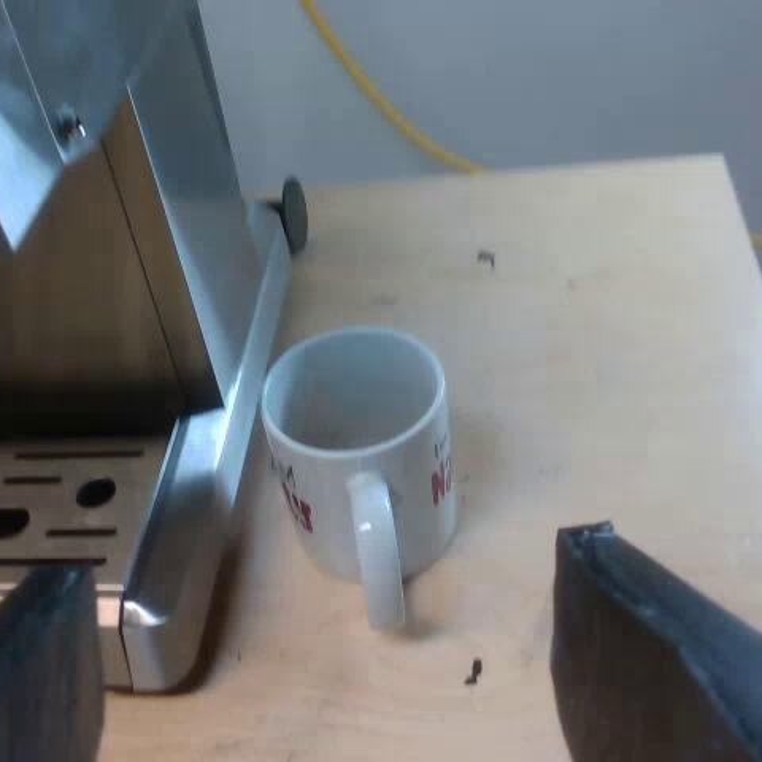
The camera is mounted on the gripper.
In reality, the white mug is 7.6 centimetres wide.
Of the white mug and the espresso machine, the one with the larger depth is the white mug.
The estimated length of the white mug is 13.5 centimetres.
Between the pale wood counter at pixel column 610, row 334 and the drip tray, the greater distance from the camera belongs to the pale wood counter.
